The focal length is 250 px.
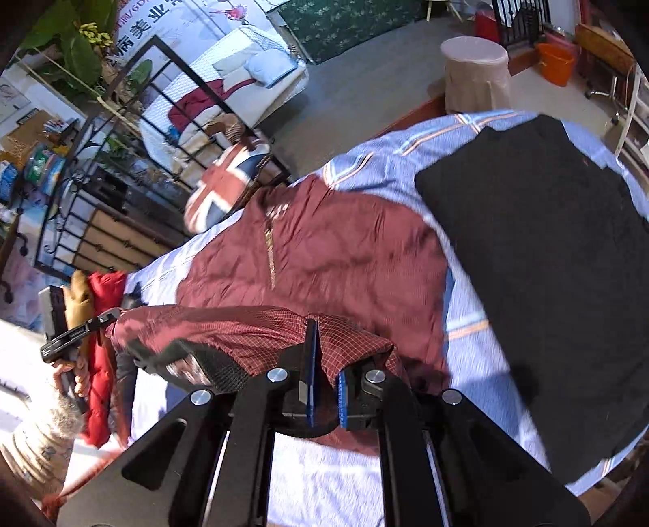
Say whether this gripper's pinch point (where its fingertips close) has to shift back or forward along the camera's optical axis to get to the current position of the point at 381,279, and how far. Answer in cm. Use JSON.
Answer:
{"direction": "forward", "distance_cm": 16.7}

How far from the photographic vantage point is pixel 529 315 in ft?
0.619

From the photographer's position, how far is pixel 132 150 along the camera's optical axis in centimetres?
163.6

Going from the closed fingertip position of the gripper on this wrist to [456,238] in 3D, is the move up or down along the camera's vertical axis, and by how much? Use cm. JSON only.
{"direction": "up", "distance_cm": 6.5}

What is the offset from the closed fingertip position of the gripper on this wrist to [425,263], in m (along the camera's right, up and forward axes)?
(0.120, 0.035, 0.148)

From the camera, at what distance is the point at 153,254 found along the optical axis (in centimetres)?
108.1

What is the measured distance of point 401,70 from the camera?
1260 millimetres

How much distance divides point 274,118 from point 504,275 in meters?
1.927

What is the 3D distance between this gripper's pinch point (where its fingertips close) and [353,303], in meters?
0.175

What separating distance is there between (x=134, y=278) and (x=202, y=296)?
0.612 metres

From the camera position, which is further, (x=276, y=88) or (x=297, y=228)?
(x=276, y=88)

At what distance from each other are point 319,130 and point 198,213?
3.103 ft

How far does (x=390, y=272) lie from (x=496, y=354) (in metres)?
0.172

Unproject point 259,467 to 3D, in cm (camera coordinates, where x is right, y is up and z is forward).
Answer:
(-1.5, -4.9, 4.3)

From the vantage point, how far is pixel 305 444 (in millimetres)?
280

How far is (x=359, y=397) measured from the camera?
0.243 feet

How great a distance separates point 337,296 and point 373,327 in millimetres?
64

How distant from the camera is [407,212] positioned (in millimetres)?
308

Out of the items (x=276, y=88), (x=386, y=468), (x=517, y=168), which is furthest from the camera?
(x=276, y=88)

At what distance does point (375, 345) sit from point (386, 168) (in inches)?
14.17

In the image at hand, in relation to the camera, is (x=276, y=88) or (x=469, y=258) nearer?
(x=469, y=258)

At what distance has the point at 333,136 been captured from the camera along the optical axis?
1.260 m

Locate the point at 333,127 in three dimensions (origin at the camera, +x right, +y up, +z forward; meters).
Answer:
(0.057, 0.786, 1.296)

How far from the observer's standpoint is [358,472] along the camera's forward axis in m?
0.238

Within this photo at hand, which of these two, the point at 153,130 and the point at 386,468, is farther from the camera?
the point at 153,130

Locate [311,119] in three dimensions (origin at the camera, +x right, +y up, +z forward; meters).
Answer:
(-0.075, 0.930, 1.430)

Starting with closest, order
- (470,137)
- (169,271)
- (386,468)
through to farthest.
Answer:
(386,468), (470,137), (169,271)
